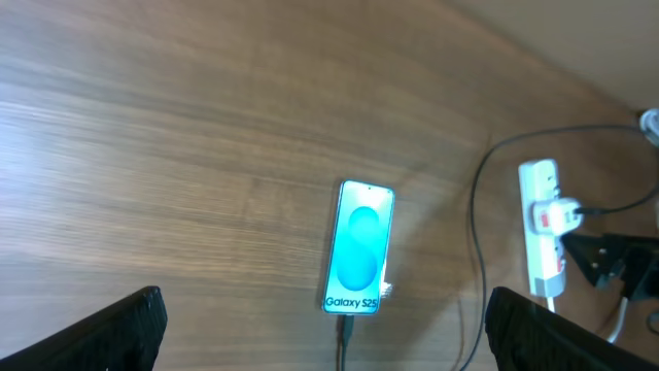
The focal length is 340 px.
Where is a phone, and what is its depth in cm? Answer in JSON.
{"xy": [365, 209], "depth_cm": 37.2}
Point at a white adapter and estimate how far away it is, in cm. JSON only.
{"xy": [550, 217], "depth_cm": 45.3}
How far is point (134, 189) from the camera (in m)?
0.287
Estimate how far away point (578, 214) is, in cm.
46.1
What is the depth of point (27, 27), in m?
0.259
